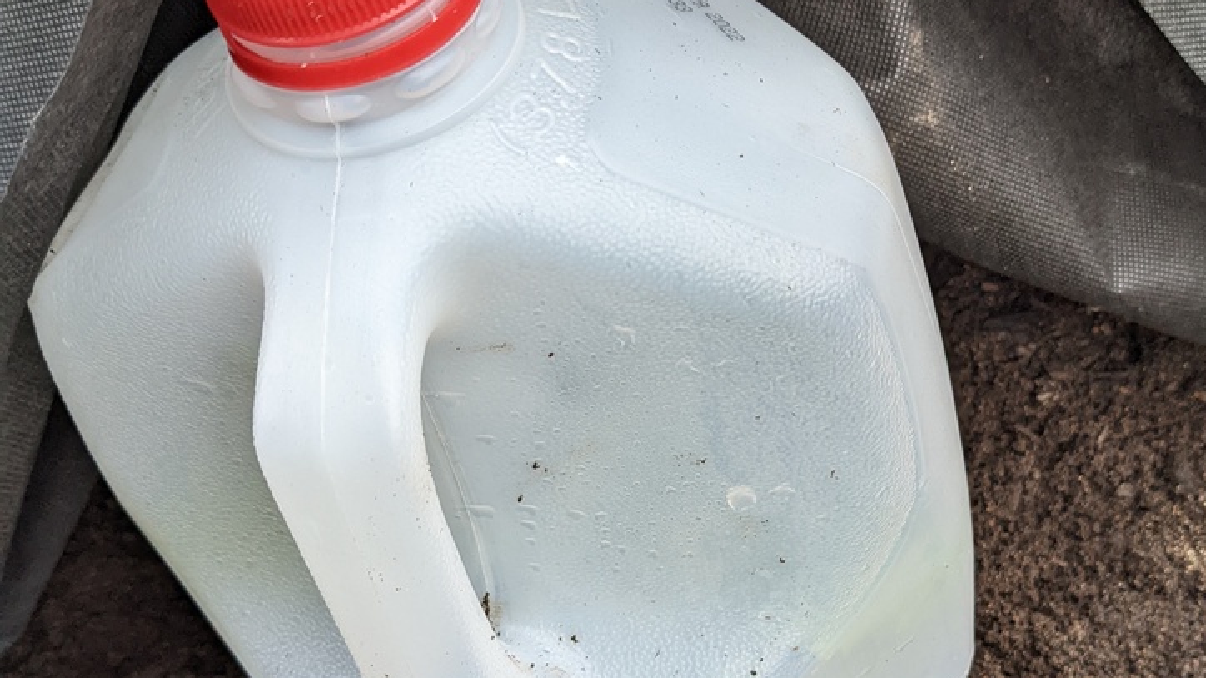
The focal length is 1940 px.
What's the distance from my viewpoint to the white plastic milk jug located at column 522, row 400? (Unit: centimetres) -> approx. 37.3 cm
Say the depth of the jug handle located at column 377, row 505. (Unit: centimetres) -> approx. 34.2 cm
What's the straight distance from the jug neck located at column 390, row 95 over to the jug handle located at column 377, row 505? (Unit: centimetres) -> approx. 7.2 cm
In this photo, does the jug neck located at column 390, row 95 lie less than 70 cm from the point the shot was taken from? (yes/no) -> yes
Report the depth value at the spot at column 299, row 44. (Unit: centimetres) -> approx. 32.8 cm
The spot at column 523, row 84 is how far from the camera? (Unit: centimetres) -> approx. 35.4 cm
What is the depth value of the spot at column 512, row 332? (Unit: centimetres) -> approx. 36.2 cm
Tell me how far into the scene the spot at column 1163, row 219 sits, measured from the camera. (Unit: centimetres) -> approx. 46.6 cm
